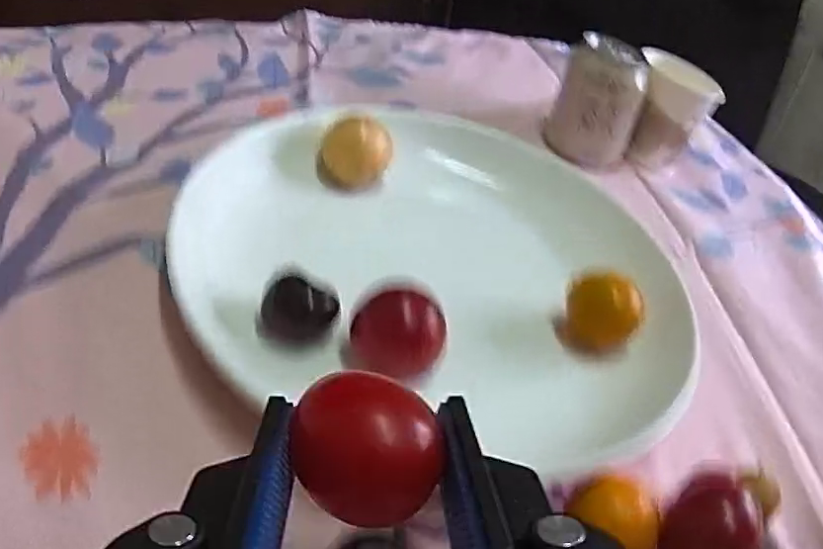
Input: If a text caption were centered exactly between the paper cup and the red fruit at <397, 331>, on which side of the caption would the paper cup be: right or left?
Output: right
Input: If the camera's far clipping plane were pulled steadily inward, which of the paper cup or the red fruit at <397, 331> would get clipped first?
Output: the paper cup
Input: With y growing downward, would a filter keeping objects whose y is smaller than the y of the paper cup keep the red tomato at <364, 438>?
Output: no
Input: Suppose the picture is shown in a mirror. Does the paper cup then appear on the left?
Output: yes
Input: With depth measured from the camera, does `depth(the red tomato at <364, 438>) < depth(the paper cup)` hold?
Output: yes
